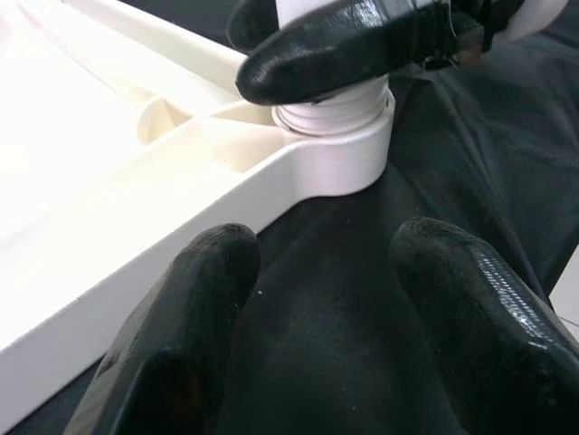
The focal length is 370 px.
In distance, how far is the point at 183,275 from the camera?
0.069m

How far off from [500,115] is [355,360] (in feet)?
0.464

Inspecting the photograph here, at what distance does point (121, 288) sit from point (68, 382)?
1.54 inches

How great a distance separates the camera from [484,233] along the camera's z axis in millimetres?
142

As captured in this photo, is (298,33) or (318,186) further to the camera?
(318,186)

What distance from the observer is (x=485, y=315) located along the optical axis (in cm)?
6.2

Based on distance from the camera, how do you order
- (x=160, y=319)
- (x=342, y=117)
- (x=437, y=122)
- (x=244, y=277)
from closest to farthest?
1. (x=160, y=319)
2. (x=244, y=277)
3. (x=342, y=117)
4. (x=437, y=122)

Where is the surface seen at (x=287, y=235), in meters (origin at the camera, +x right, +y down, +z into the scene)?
(-0.002, 0.008, 0.156)

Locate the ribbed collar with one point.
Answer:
(333, 112)

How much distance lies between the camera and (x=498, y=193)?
153 mm

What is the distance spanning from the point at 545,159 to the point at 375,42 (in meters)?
0.113

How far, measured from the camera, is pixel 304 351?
124mm

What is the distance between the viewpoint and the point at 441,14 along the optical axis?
10.1cm

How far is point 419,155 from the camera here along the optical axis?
0.172 metres

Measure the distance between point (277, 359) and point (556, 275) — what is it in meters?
0.100

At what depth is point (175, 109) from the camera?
0.599ft

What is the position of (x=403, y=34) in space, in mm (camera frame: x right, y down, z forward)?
(30, -50, 100)

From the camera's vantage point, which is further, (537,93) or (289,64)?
(537,93)
